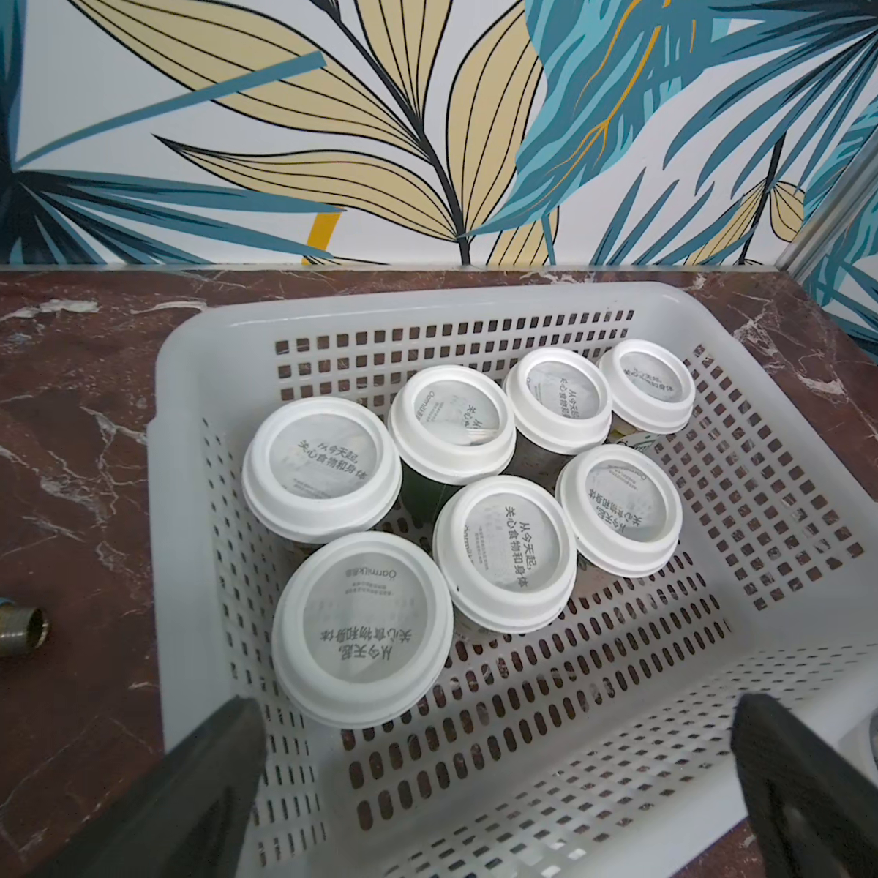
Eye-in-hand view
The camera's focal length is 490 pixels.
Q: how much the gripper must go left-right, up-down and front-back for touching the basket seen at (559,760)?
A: Right: 3.2 centimeters; down: 16.8 centimeters; forward: 9.5 centimeters.
